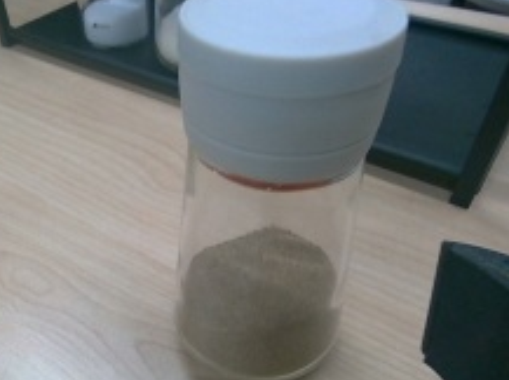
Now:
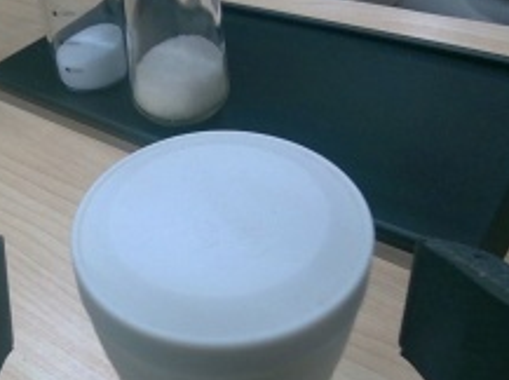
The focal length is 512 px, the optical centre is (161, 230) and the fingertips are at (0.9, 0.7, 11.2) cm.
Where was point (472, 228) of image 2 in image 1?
[456, 154]
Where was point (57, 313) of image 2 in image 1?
[92, 213]
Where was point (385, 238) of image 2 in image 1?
[381, 159]
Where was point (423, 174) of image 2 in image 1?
[414, 113]
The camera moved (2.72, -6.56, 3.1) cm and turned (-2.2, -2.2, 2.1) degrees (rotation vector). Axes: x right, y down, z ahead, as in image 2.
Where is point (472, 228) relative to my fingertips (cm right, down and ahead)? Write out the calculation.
In image 1: (456, 154)
Lens distortion: small
Without the rotation = (456, 154) rotated by (2.2, 2.2, -2.1) degrees = (482, 120)
Disparity in y = 120 − 228 = -108 px
Pixels from centre = 120 − 230 = -110 px
Depth = (focal length × move down − pixels from centre × move ahead) / disparity = (512 × (-6.56) − (-110) × 3.1) / (-108) = (-3358.72 − (-341)) / (-108) = -3017.72 / (-108) = 27.9 cm
Right of the camera ≈ 17.1 cm
Down from the camera ≈ -0.1 cm
From the fingertips = (right, down, depth) − fingertips = (17.1, -0.1, 27.9) − (0.9, 0.7, 11.2) = (16.2, -0.8, 16.7) cm
Between the fingers? no
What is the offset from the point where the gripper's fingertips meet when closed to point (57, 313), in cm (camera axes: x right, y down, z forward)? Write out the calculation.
In image 1: (92, 213)
Lens distortion: small
Without the rotation = (92, 213) rotated by (2.2, 2.2, -2.1) degrees = (111, 196)
Disparity in y = 196 − 313 = -117 px
Pixels from centre = 196 − 230 = -34 px
Depth = (focal length × move down − pixels from centre × move ahead) / disparity = (512 × (-6.56) − (-34) × 3.1) / (-117) = (-3358.72 − (-105.4)) / (-117) = -3253.32 / (-117) = 27.8 cm
Right of the camera = (x − centre x) × depth / focal length = (57 − 161) × 27.8 / 512 = -5.6 cm
Down from the camera = (y − centre y) × depth / focal length = (313 − 230) × 27.8 / 512 = 4.5 cm
From the fingertips = (right, down, depth) − fingertips = (-5.6, 4.5, 27.8) − (0.9, 0.7, 11.2) = (-6.5, 3.8, 16.6) cm
Between the fingers? no
